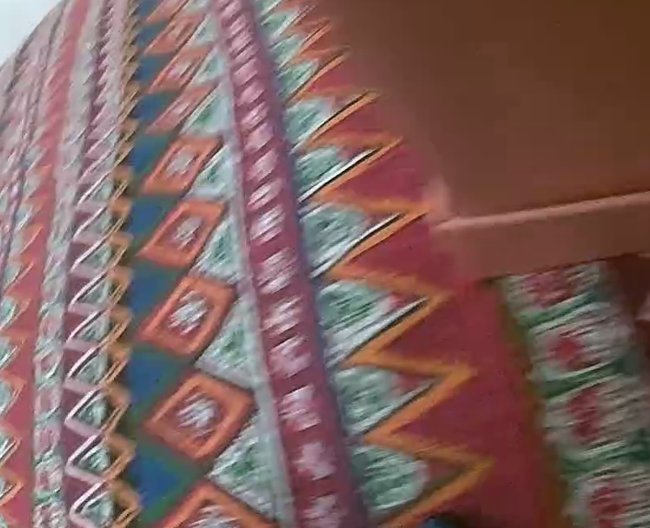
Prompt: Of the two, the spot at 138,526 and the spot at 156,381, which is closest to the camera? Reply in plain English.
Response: The spot at 138,526 and the spot at 156,381 differ in depth, and the closer of them is the spot at 138,526.

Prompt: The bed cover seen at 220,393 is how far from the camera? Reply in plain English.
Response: The range from the camera to the bed cover seen at 220,393 is 6.6 inches.

